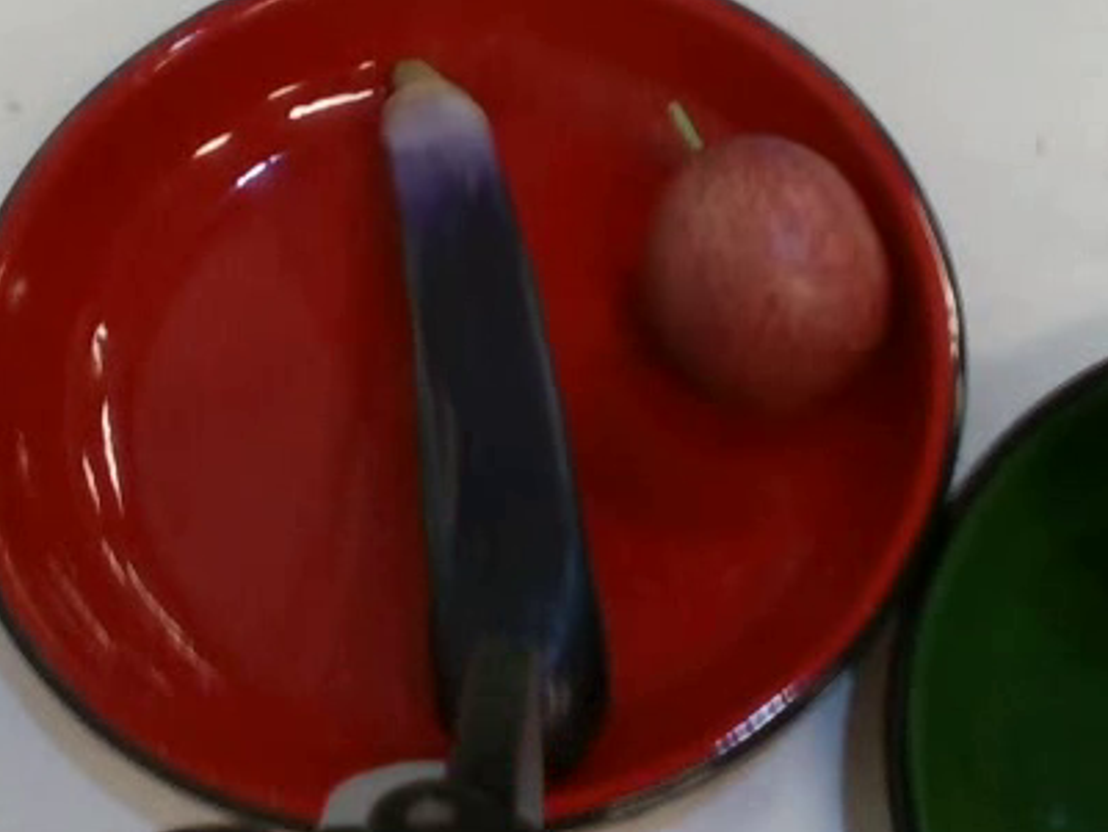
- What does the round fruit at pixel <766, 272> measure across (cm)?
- approximately 5.7 cm
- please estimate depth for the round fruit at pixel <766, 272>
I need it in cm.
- approximately 38.1 cm
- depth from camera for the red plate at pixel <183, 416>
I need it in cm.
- approximately 43.1 cm
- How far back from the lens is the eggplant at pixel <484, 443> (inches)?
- approximately 15.1 in
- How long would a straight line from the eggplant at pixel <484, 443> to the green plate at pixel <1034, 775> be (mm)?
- approximately 144 mm
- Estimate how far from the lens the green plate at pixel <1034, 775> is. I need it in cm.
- approximately 37.6 cm
